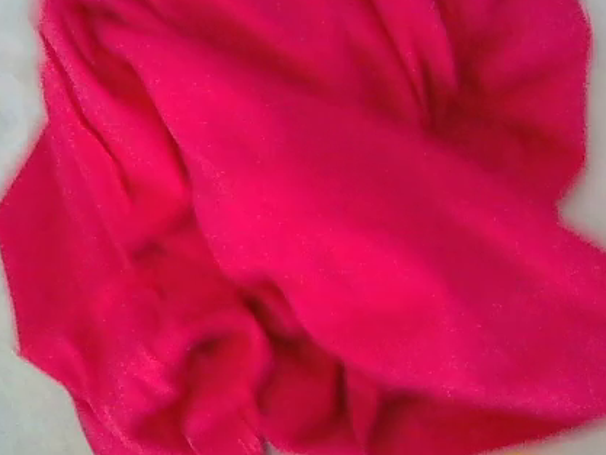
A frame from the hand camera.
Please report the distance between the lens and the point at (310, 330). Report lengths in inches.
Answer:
9.1 in
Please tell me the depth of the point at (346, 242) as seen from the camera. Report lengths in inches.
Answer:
8.0 in
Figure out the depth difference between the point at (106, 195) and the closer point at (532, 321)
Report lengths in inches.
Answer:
2.7 in
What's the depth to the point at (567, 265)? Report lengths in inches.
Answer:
8.1 in
